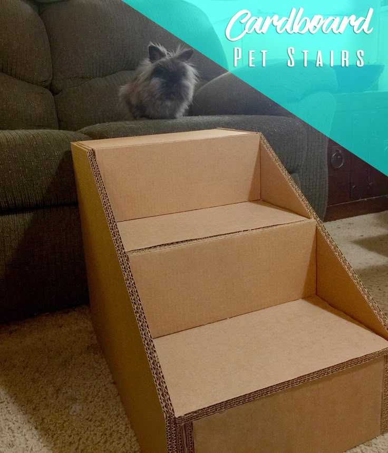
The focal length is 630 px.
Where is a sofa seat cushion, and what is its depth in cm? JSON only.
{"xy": [269, 126], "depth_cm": 153.1}
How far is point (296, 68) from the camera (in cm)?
162.3
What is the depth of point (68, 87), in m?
1.959
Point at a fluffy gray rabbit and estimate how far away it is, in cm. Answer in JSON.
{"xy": [161, 85], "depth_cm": 163.3}
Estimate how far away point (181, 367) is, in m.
1.019
